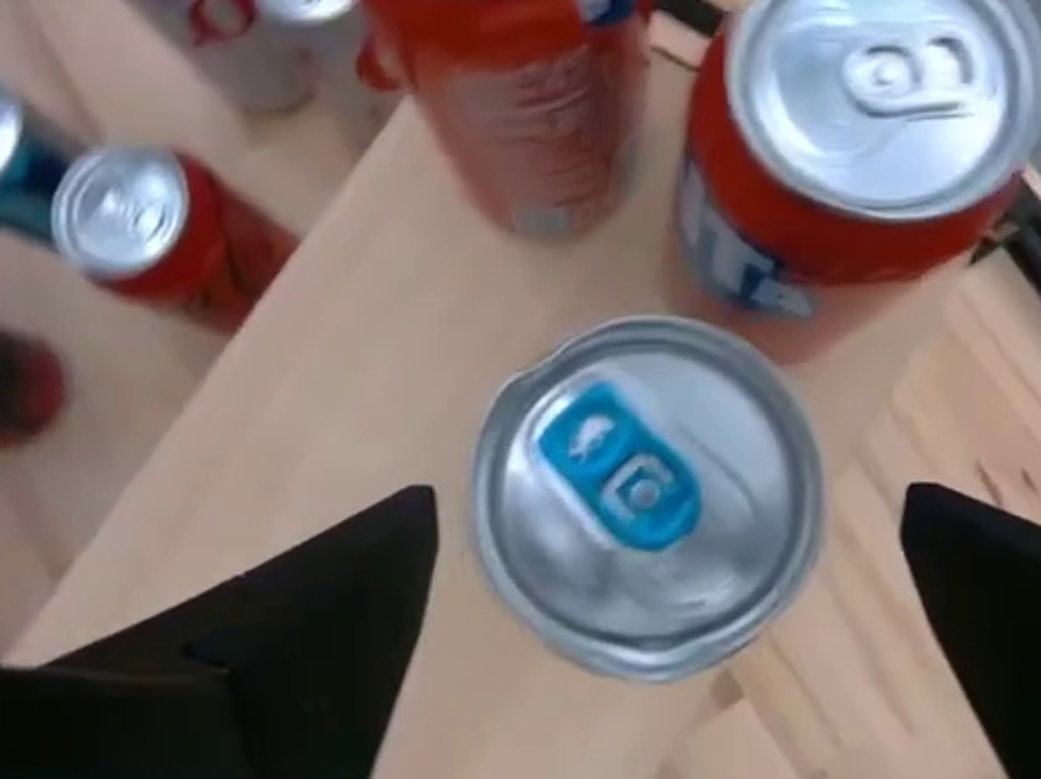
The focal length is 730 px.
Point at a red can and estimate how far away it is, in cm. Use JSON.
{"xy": [161, 235], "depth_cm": 27.8}
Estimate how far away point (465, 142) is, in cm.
18.0
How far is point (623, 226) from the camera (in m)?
0.25
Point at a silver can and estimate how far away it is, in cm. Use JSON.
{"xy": [341, 50], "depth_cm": 30.2}
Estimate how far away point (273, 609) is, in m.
0.07
